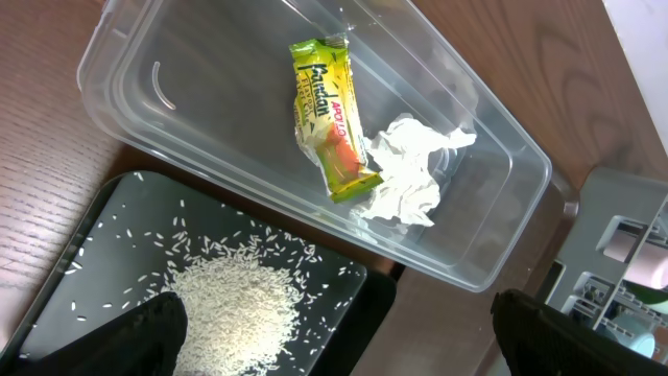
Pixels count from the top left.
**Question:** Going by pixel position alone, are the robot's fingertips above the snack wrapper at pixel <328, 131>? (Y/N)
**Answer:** N.

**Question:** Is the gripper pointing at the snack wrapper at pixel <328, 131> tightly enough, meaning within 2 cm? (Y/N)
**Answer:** Y

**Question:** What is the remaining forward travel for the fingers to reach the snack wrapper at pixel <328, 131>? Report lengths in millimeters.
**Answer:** Roughly 191 mm.

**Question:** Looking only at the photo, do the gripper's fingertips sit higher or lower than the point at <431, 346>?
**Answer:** Higher.

